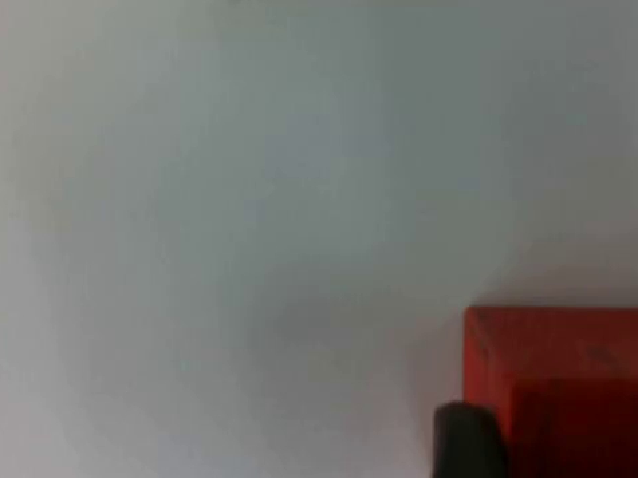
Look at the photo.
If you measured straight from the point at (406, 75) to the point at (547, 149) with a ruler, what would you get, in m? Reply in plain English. Around 0.029 m.
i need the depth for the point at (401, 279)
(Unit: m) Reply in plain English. Estimated at 0.154 m.
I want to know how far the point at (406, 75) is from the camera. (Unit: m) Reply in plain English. About 0.152 m from the camera.
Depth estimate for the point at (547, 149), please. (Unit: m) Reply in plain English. About 0.150 m.
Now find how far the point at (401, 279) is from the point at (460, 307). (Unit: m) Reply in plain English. That's roughly 0.012 m.
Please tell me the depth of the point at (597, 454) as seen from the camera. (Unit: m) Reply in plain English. Approximately 0.101 m.
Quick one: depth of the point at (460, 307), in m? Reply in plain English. Its depth is about 0.153 m.
